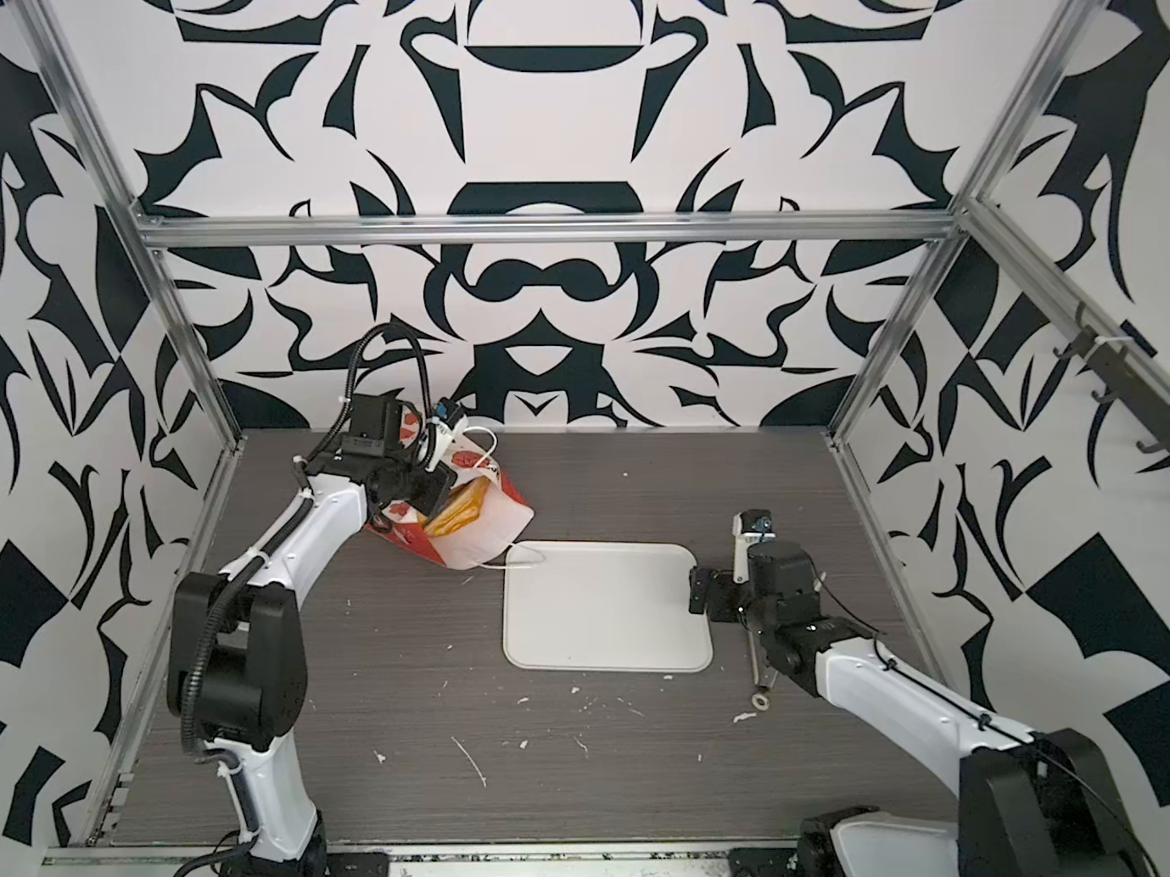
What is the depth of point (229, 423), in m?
1.234
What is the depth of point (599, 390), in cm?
121.0
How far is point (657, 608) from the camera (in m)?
0.986
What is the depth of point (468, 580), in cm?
102.0
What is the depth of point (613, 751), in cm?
85.5
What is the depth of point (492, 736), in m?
0.867
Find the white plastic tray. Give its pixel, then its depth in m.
(622, 609), 0.981 m
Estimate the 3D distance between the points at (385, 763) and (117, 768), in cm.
38.2
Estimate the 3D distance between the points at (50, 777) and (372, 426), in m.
0.587
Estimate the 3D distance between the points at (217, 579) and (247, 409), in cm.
79.7
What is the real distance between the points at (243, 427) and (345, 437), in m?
0.638
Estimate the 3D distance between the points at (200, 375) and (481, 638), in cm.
68.2
